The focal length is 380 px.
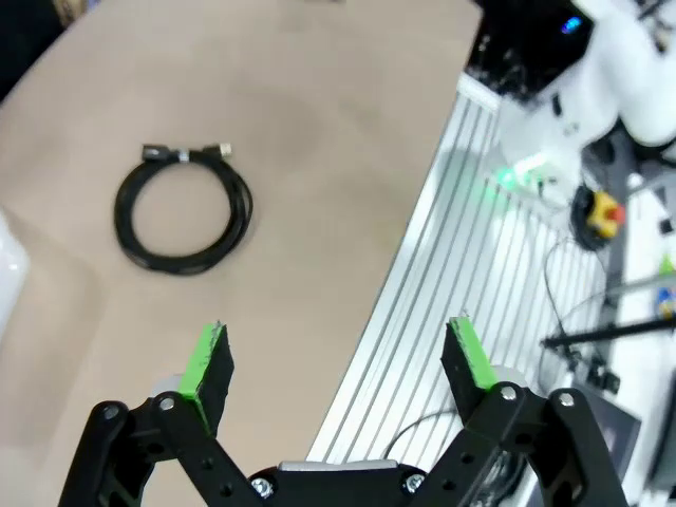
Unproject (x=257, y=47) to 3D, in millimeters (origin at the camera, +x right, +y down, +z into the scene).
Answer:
(-116, -305, 484)

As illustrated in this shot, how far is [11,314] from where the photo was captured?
0.320 m

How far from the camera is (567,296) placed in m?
0.722

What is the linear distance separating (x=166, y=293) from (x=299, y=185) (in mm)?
199

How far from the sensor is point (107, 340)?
352 mm

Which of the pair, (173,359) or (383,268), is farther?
(383,268)

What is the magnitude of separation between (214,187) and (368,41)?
345 millimetres

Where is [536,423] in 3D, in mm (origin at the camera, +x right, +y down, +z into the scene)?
(56, 46, 91)

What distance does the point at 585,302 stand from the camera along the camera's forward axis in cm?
73.5

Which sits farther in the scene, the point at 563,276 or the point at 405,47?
the point at 563,276

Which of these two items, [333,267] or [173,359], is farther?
[333,267]

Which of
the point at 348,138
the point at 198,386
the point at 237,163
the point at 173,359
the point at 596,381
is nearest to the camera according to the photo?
the point at 198,386

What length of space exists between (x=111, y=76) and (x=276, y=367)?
43.8 centimetres

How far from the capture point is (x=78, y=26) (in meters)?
0.414

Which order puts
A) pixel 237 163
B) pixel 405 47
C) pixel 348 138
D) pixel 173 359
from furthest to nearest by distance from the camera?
pixel 405 47 > pixel 348 138 > pixel 237 163 > pixel 173 359

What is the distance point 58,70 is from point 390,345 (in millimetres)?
662

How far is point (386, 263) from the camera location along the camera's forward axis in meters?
0.459

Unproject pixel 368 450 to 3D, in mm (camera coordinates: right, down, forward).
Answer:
(47, 297, 545)

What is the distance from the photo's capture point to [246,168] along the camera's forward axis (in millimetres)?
438

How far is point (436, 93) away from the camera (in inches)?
21.65

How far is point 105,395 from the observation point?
13.27 inches

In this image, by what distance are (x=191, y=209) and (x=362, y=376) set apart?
0.350 m

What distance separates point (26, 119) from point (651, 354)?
1.331 m
